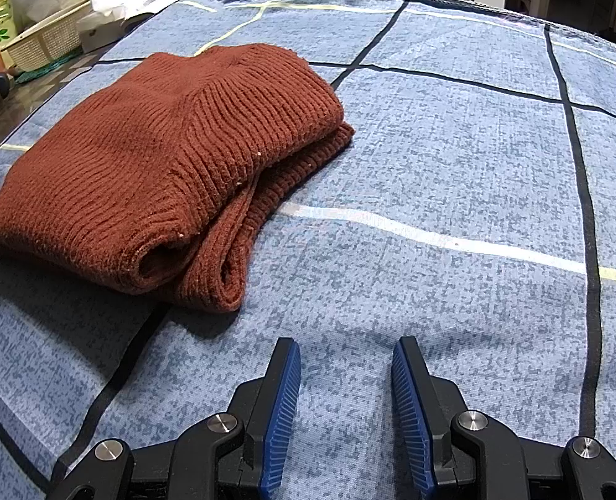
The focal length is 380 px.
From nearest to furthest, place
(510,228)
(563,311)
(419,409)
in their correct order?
(419,409) → (563,311) → (510,228)

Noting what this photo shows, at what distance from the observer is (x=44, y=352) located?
0.448ft

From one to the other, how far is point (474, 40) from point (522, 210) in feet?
0.740

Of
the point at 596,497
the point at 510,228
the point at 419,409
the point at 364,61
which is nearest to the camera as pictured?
the point at 596,497

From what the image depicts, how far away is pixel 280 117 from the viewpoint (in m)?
0.166

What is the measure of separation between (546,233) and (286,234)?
4.55 inches

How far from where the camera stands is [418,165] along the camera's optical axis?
0.181 m

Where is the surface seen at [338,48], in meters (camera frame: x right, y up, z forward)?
(0.022, 0.171, 0.292)

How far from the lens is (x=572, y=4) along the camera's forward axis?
2.294m

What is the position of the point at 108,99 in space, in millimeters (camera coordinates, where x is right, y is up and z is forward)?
(-127, 94, 203)

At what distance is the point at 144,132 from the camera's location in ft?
0.553

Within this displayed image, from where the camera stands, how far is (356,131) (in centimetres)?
20.6

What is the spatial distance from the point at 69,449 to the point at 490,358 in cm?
15.7

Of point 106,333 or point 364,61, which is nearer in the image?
point 106,333

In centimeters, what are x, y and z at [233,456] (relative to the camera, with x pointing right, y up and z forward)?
(-1.7, -4.4, 7.3)

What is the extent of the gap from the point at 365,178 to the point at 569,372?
124mm

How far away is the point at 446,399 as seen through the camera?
0.085 meters

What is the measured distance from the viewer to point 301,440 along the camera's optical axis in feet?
0.352

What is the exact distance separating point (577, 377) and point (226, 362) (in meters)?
0.124

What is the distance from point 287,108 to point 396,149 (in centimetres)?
6.1

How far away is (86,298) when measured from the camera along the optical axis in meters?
0.153

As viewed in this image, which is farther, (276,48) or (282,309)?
(276,48)

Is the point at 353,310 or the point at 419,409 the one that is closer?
the point at 419,409
